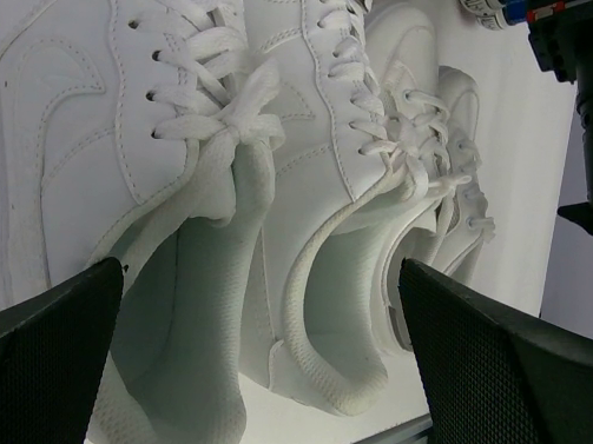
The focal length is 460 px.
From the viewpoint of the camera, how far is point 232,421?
6.13 inches

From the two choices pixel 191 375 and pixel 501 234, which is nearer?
pixel 191 375

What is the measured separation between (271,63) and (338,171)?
0.163 feet

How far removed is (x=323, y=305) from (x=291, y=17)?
0.443 ft

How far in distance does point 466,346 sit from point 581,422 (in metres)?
0.04

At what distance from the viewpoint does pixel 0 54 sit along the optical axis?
146 mm

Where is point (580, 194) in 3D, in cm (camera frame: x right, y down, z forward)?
(44.4, -4.3, 74.5)

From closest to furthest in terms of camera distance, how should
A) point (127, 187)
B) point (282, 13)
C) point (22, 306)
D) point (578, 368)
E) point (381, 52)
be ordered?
point (578, 368) → point (22, 306) → point (127, 187) → point (282, 13) → point (381, 52)

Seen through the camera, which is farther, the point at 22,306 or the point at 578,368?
the point at 22,306

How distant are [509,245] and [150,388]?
517 millimetres

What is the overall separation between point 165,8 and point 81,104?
41 millimetres

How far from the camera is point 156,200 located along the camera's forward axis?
0.13 metres

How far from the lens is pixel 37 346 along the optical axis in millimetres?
95

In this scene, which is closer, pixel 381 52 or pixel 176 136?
pixel 176 136

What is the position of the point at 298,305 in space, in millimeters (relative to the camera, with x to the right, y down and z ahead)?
(1, 33, 185)

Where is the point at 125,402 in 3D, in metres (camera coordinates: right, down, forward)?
(-0.054, 0.057, 0.144)

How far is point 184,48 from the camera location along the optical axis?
0.465 ft

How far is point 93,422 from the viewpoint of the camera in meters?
0.14

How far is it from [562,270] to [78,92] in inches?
31.93

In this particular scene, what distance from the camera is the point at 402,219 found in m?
0.23

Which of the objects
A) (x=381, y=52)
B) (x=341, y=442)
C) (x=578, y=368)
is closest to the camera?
(x=578, y=368)

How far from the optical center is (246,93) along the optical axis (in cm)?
14.4

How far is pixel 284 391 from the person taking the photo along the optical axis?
0.19 m
